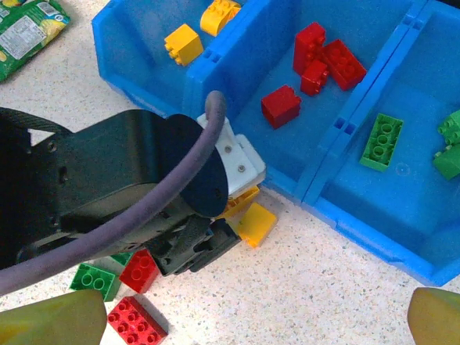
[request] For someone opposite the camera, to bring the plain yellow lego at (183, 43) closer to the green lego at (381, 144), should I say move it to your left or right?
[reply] left
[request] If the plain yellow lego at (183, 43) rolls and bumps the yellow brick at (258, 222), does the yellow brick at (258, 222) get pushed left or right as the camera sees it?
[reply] right
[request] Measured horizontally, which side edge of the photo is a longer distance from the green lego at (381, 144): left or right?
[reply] left
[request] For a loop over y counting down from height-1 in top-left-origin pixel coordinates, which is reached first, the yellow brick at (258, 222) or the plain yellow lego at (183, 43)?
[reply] the yellow brick
